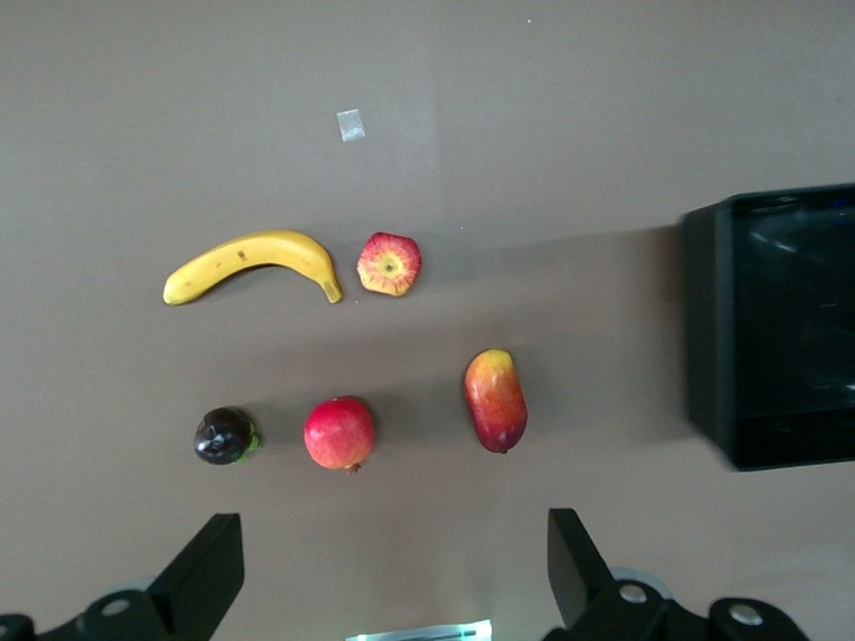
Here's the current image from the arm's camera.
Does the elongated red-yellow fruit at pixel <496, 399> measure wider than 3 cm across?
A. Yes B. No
A.
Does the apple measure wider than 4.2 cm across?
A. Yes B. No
A.
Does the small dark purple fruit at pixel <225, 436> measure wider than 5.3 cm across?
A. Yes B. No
A.
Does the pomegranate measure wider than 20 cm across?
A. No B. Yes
A.
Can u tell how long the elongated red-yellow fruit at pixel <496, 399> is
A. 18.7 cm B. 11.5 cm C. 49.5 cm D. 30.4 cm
B.
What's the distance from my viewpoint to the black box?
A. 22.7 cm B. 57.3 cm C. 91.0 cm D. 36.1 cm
B.
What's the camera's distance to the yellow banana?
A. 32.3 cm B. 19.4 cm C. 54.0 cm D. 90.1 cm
C.
